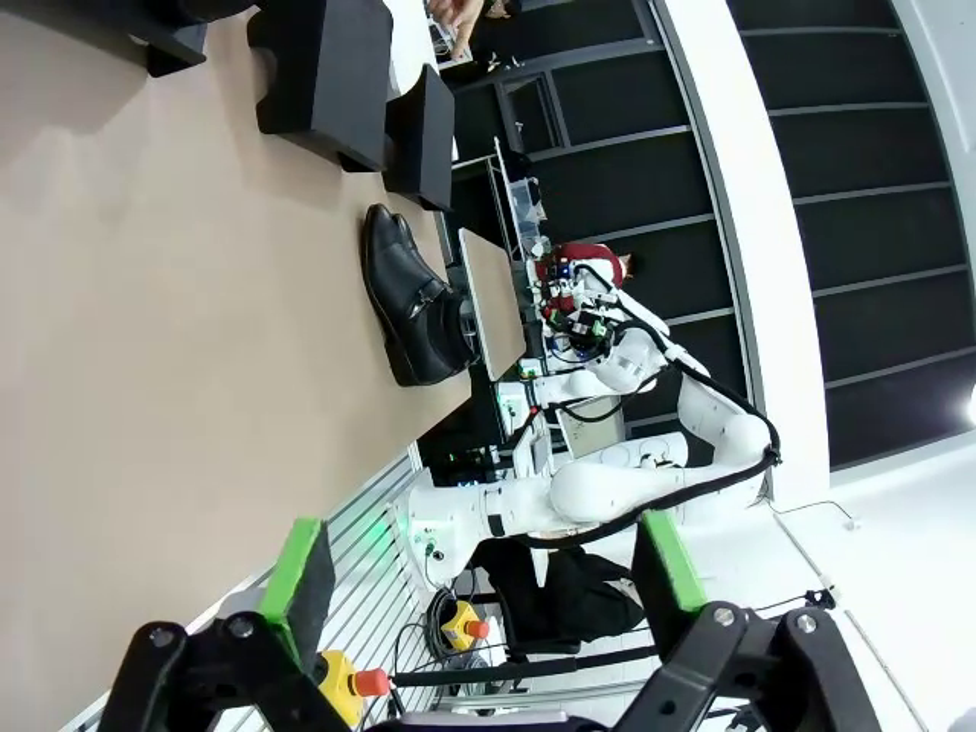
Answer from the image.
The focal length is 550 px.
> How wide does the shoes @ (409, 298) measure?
10.8 centimeters, roughly.
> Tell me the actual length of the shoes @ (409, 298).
Maybe 26.5 centimeters.
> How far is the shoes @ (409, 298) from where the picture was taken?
The camera is 75.4 centimeters from the shoes @ (409, 298).
